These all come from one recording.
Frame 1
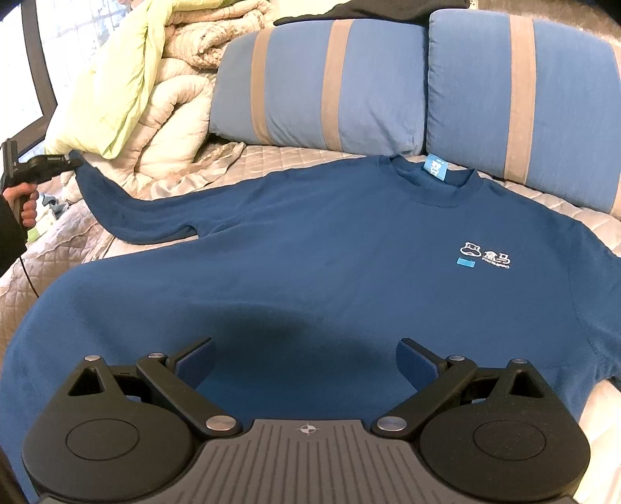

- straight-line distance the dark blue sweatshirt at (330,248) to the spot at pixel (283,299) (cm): 9
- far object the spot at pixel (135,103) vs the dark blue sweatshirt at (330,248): spot at pixel (135,103)
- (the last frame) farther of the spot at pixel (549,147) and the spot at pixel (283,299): spot at pixel (549,147)
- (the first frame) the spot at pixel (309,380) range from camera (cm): 21
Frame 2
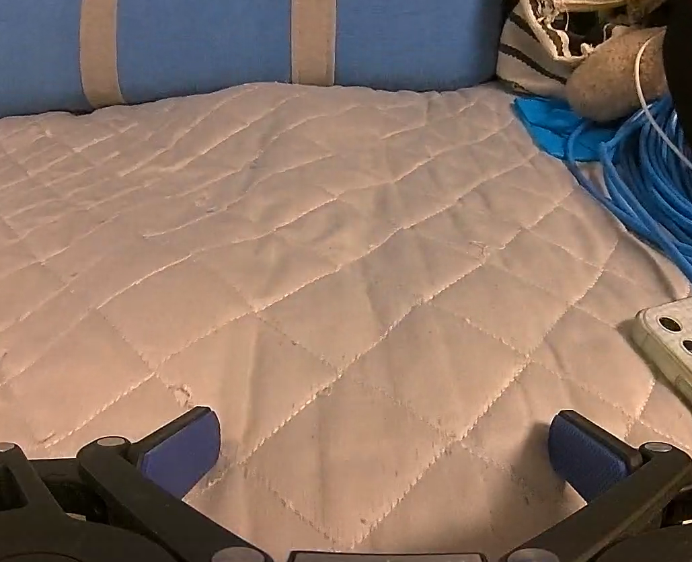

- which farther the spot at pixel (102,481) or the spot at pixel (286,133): spot at pixel (286,133)
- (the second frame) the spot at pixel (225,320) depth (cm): 19
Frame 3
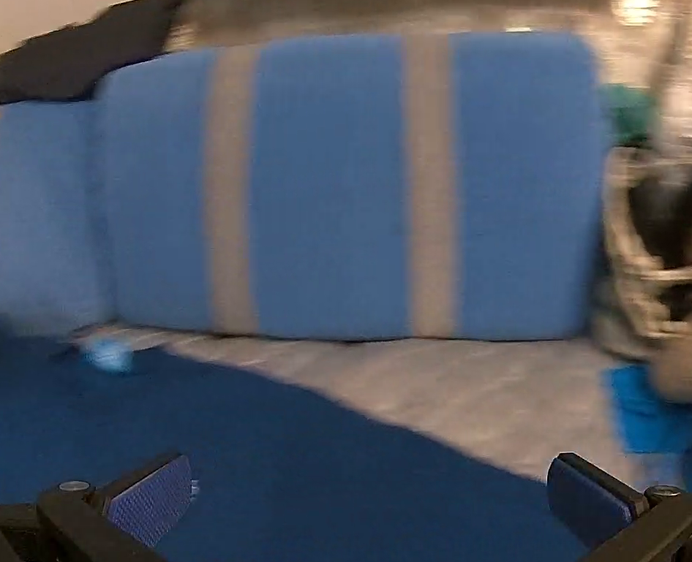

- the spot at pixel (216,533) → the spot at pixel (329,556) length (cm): 9
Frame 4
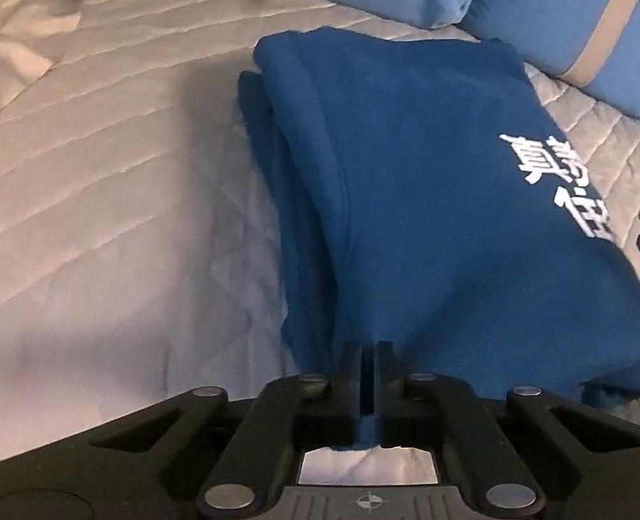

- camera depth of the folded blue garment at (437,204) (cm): 23
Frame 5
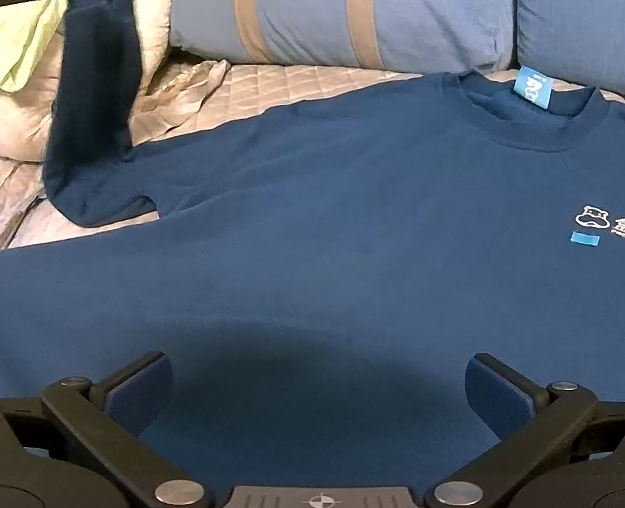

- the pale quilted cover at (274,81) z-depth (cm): 67
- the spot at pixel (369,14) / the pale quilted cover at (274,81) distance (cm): 18
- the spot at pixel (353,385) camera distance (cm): 23
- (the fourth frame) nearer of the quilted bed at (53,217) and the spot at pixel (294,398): spot at pixel (294,398)
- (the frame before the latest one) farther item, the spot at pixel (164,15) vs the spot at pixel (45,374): spot at pixel (164,15)
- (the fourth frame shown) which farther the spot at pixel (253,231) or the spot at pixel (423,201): spot at pixel (253,231)
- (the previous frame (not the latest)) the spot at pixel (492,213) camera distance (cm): 23
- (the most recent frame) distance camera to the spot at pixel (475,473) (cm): 6
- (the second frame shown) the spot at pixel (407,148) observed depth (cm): 34
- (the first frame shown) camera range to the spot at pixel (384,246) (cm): 32
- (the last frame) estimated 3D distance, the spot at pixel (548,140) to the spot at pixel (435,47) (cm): 22
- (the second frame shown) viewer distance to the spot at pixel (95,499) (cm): 8
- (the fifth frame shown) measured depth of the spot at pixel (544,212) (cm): 31
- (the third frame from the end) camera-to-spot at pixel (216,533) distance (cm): 38
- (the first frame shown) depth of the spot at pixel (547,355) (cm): 17
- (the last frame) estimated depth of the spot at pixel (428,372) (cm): 23
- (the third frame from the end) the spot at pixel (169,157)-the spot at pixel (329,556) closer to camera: spot at pixel (329,556)
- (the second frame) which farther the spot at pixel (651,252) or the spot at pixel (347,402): spot at pixel (651,252)
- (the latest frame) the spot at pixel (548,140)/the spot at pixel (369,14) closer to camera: spot at pixel (548,140)
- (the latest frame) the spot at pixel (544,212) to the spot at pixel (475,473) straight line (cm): 29
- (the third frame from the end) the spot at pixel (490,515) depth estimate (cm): 37
